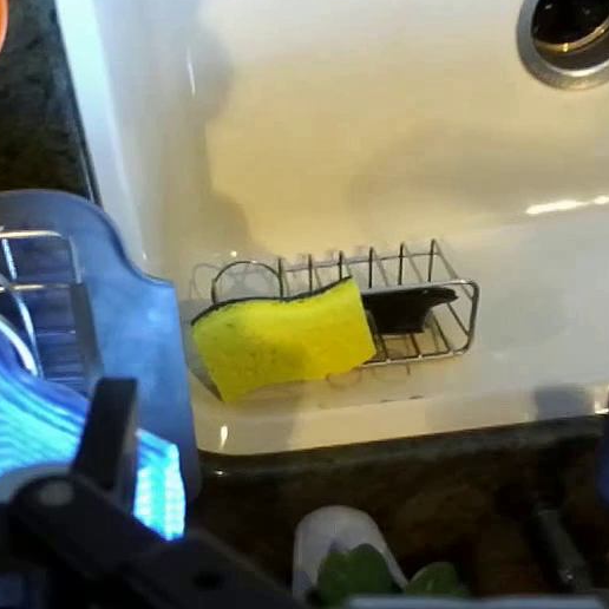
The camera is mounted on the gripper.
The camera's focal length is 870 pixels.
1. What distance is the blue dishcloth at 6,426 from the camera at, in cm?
Approx. 40.0 cm.
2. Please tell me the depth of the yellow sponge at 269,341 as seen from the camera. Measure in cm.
Approx. 59.1 cm.
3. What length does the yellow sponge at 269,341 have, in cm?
Approx. 11.6 cm.
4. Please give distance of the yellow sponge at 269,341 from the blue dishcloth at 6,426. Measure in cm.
Approx. 23.7 cm.
